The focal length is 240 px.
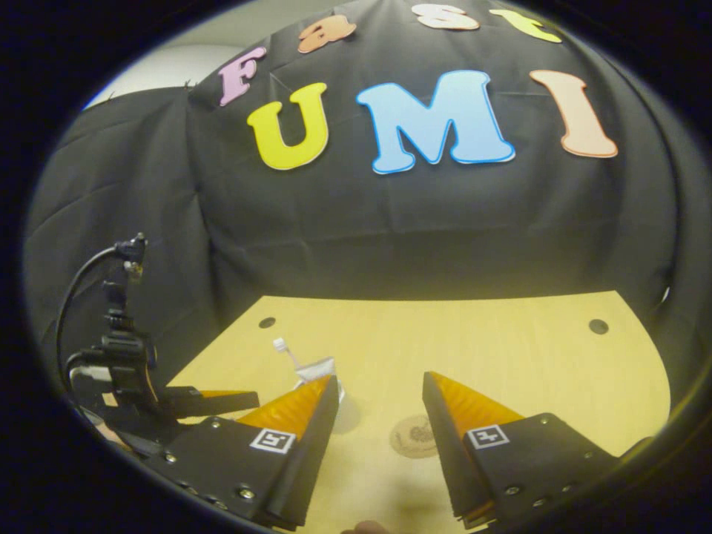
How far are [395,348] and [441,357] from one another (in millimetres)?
99

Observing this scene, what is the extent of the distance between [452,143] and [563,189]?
306 mm

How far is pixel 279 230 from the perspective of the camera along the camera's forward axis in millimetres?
805

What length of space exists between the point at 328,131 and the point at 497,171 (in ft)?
1.580

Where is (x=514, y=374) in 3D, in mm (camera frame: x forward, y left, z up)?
(305, -270, -212)

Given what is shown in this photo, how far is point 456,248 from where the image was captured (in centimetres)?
59.0

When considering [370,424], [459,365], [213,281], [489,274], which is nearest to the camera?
[370,424]

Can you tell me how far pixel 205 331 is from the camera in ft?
2.809

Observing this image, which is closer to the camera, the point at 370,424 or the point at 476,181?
the point at 370,424

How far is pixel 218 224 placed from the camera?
0.885 meters

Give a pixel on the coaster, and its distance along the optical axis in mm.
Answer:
(414, 436), 252 mm

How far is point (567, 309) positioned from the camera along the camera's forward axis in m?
0.398

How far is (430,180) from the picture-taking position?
54.5 cm

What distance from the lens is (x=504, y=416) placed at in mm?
73

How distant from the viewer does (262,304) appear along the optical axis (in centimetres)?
78.5

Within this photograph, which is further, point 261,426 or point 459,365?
point 459,365

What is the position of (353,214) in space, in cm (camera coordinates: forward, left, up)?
(68.4, 0.9, 17.4)

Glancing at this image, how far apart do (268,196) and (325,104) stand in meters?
0.398
